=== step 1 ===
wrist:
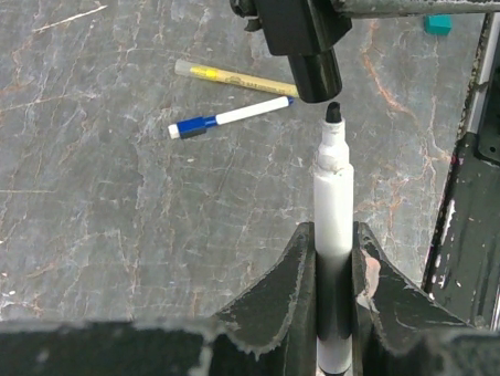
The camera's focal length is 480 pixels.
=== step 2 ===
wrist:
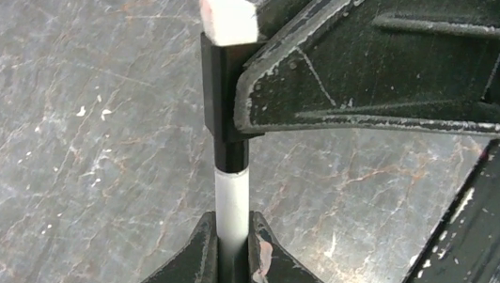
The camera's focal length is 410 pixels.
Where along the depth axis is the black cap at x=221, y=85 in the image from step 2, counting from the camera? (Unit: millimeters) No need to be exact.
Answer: 88 mm
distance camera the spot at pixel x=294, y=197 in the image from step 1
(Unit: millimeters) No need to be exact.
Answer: 420 mm
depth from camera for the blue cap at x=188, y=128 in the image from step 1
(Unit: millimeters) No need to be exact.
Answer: 431 mm
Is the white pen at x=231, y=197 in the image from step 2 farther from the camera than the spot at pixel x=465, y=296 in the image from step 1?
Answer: No
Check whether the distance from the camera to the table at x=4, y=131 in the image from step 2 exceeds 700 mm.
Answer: No
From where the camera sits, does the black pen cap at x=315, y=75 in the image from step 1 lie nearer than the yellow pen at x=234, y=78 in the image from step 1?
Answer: Yes
